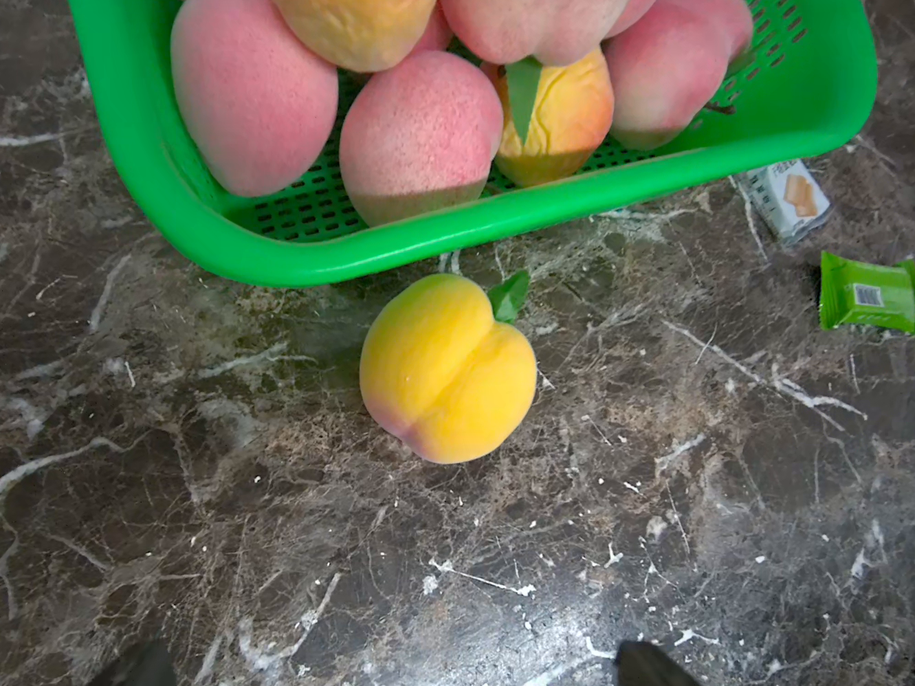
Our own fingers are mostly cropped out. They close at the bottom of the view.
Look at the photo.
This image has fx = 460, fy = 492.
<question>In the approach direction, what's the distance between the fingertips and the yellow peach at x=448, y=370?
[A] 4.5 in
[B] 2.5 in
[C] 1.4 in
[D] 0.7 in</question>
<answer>[A] 4.5 in</answer>
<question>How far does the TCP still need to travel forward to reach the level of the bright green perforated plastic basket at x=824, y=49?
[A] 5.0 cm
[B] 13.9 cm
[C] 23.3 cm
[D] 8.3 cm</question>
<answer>[C] 23.3 cm</answer>
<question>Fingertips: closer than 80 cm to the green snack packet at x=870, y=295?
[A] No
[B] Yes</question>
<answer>[B] Yes</answer>
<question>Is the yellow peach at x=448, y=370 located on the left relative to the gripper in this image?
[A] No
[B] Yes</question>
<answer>[A] No</answer>
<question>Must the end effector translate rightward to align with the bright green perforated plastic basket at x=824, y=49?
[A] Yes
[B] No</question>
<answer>[A] Yes</answer>
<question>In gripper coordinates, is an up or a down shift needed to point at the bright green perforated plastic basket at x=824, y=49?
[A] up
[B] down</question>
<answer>[A] up</answer>
